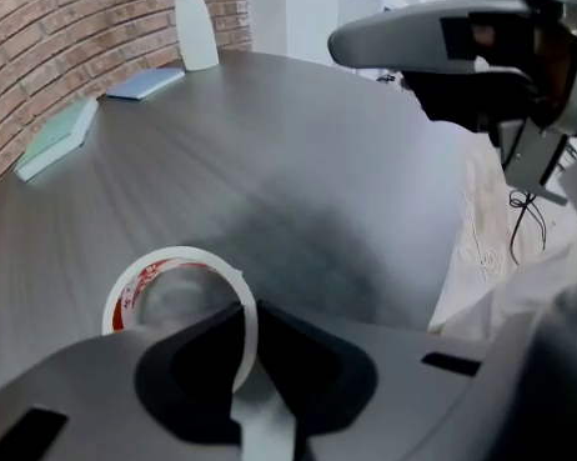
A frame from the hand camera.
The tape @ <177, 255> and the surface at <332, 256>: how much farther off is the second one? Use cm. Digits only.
3.7
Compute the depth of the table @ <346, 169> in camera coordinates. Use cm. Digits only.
19.3
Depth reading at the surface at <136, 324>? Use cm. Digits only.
10.5
